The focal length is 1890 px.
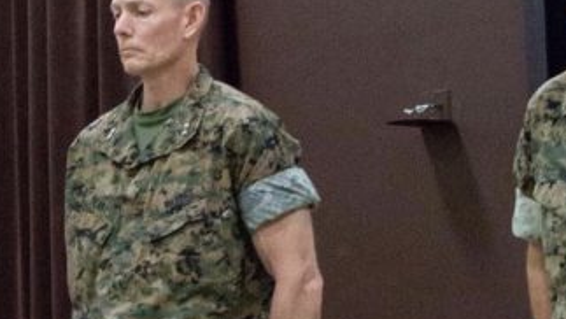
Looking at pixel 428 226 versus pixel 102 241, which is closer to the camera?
pixel 102 241

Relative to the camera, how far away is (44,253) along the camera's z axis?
603cm

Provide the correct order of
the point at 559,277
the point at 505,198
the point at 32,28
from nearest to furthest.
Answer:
the point at 559,277 < the point at 505,198 < the point at 32,28

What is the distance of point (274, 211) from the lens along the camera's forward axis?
129 inches

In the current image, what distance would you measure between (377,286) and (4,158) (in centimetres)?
162

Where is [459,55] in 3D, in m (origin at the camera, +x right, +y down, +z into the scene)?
(0.48, -0.28, 5.18)

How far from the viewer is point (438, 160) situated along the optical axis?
5.22 metres

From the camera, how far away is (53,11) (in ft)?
19.9

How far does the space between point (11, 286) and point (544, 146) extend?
3.52 meters

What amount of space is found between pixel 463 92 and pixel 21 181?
1732mm

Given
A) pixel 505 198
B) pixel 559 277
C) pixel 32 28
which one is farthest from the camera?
pixel 32 28

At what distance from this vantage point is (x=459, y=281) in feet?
16.8

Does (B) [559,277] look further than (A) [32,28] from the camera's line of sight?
No

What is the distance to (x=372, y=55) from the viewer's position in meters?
5.38

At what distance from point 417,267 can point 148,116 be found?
1.93 meters

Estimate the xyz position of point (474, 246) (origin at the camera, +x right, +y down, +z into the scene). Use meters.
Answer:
(0.51, 0.23, 5.11)

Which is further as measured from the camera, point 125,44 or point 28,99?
point 28,99

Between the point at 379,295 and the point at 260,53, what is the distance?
842 mm

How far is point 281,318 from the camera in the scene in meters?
3.25

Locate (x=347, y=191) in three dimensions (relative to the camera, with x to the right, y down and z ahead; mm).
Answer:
(185, 93, 5411)

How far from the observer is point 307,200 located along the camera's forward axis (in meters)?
3.31

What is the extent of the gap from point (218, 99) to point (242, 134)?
4.6 inches

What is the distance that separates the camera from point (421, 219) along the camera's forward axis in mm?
5246
